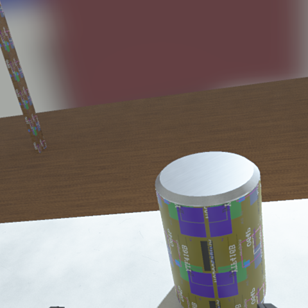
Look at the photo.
spatial distance the point at (163, 163) to the can at (214, 229) (m) ... 2.544
the point at (3, 273) to the point at (210, 256) straight line (m) ... 0.235
depth reading for the can at (214, 229) (m) ... 0.223
